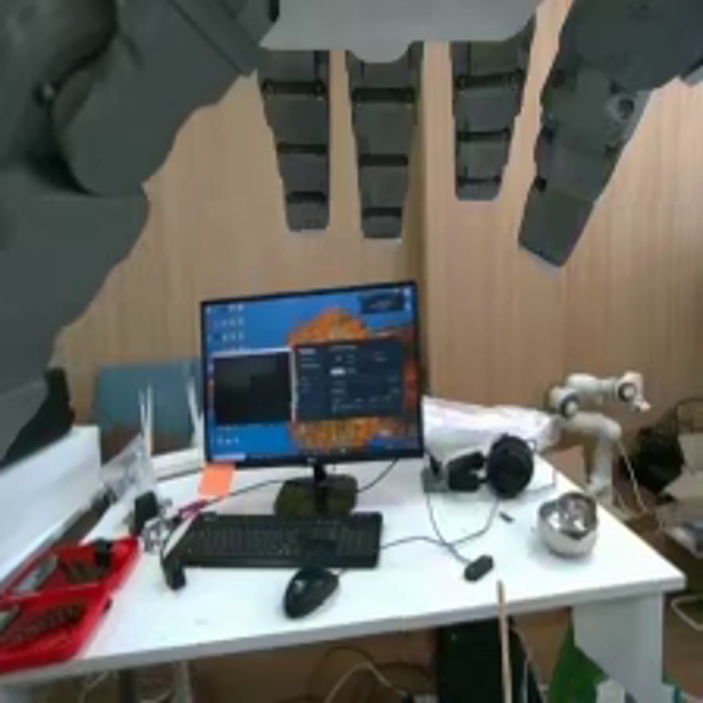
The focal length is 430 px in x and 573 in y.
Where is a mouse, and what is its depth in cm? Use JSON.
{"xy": [309, 588], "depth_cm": 73.1}
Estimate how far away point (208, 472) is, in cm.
105.2
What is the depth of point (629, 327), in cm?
274.6
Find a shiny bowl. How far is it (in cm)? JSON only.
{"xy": [566, 522], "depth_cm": 81.9}
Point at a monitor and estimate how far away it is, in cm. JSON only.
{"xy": [309, 378], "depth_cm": 105.8}
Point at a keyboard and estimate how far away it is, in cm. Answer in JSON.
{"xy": [214, 541], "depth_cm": 91.8}
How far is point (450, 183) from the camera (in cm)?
247.6
